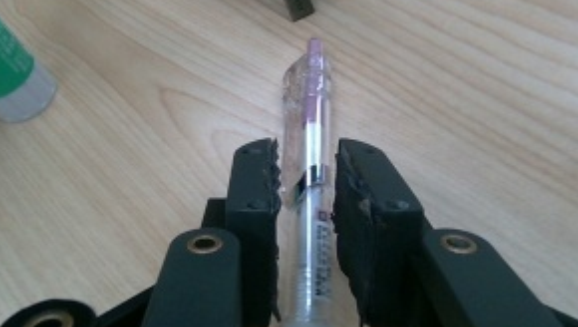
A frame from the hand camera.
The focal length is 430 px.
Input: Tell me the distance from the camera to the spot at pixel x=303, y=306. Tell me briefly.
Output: About 8.9 cm.
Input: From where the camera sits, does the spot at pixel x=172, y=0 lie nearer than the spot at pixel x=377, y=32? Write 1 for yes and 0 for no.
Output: 0
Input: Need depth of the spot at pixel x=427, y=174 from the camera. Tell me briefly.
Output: Approximately 13.0 cm.
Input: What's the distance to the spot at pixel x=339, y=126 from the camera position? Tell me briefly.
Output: Approximately 13.7 cm.
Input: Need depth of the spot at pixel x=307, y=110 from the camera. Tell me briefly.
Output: It's roughly 12.3 cm from the lens.
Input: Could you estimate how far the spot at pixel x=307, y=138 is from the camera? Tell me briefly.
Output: Estimated at 11.4 cm.
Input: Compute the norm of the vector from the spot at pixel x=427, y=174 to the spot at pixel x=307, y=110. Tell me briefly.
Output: ~4.1 cm
